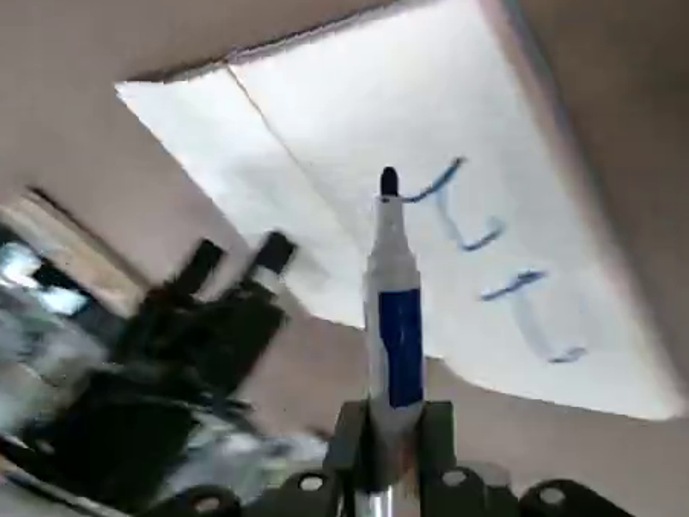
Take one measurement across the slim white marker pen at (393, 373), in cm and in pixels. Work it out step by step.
Real size ≈ 1.3 cm
Edges: (368, 374), (421, 373)
Size in the image = √((421 - 368)² + (374 - 373)²) = 53 px
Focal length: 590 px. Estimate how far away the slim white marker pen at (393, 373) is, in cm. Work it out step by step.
Distance = focal length · real size / size in the image = 590 · 1.3 / 53 = 14.5 cm
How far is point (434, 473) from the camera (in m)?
0.112
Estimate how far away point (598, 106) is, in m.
0.172
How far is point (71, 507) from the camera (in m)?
0.264
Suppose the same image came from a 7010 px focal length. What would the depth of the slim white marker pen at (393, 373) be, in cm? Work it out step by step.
Distance = focal length · real size / size in the image = 7010 · 1.3 / 53 = 171.9 cm
